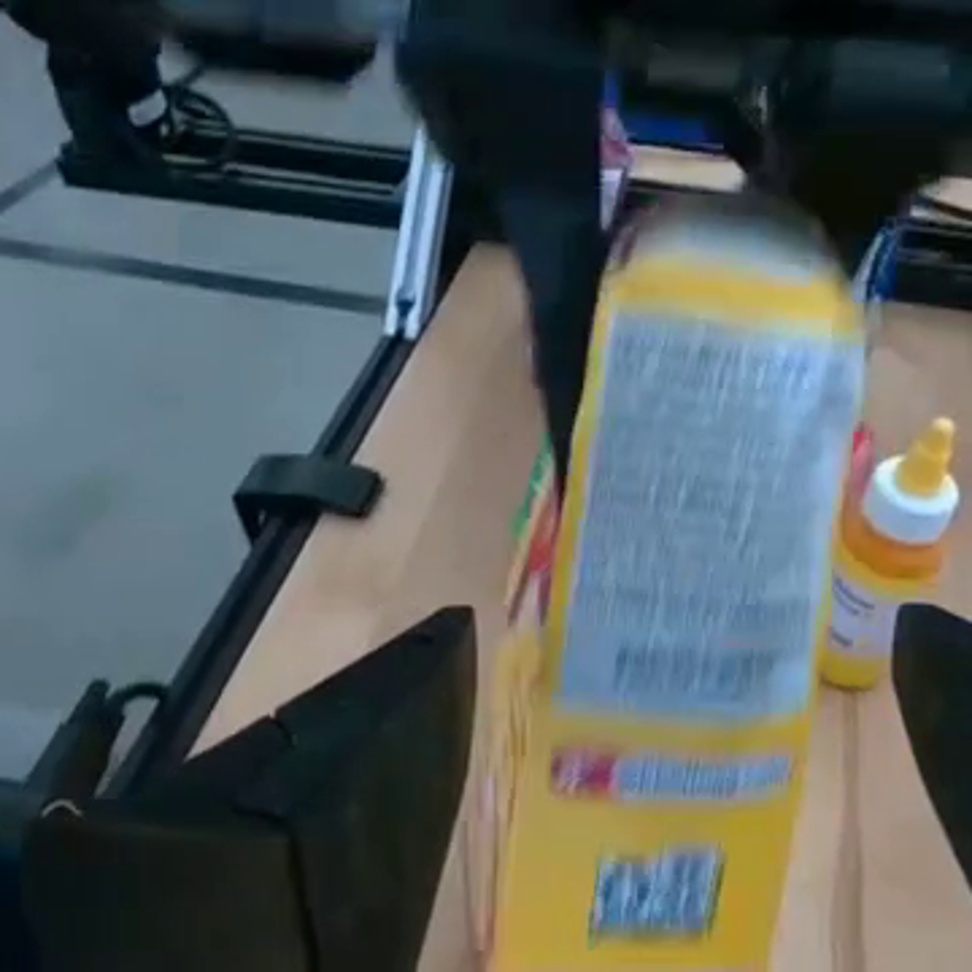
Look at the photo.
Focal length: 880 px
Compute the distance from the fingertips to the yellow packet located at 657,689. Report lengths in centimeters.
1

